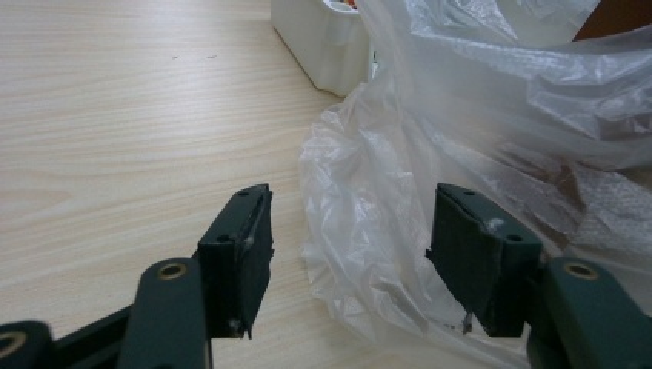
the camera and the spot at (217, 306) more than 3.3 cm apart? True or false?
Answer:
True.
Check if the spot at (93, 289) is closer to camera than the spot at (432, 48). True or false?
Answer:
False.
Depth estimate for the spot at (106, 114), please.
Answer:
23.8 cm.
